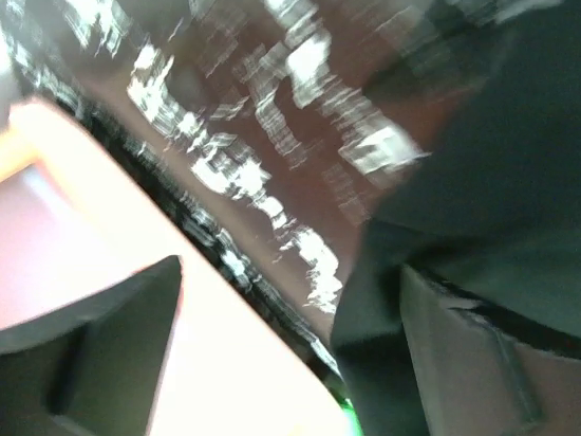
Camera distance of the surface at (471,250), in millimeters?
about 126 mm

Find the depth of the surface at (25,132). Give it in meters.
about 0.32 m

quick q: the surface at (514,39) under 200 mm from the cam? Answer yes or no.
yes

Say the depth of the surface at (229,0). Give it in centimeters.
about 14 cm

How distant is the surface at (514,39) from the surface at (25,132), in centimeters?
about 34 cm

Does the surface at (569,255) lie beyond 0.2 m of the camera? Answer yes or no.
no

